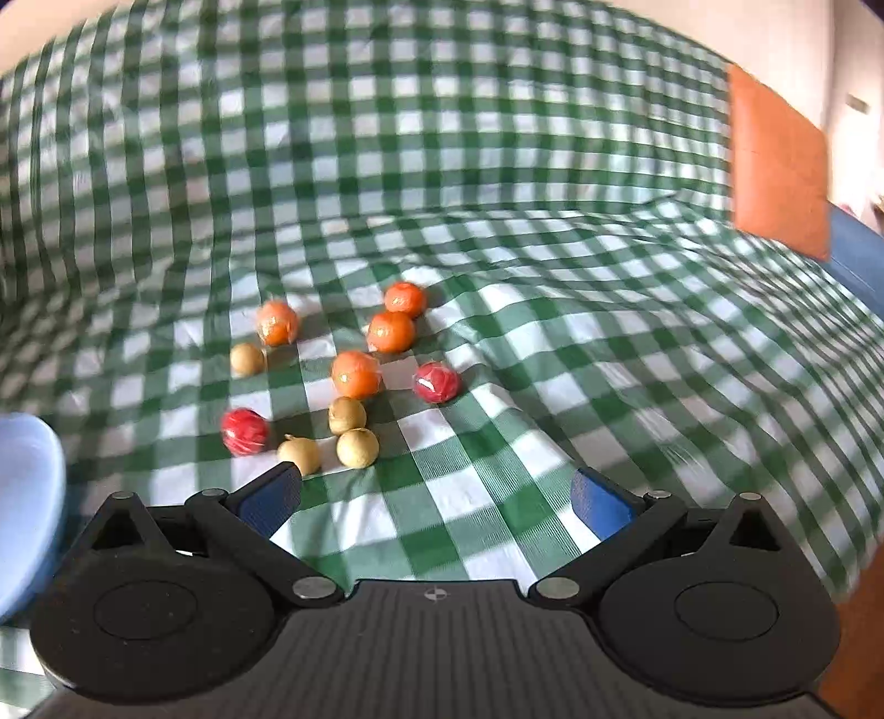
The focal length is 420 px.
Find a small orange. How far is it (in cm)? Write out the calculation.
Location: (406, 298)
Edge pixels: (385, 292), (426, 305)
Span in pixels = √((426 - 385)² + (305 - 292)²) = 43 px
Physical span ≈ 4.0 cm
Depth = focal length · physical span / span in pixels = 420 · 4.0 / 43 = 39.1 cm
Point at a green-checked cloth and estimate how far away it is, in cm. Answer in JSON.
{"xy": [198, 161], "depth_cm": 43.6}
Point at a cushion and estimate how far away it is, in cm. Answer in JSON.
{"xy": [768, 206], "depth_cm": 64.6}
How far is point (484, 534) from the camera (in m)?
0.221
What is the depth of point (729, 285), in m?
0.455
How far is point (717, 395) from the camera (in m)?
0.316
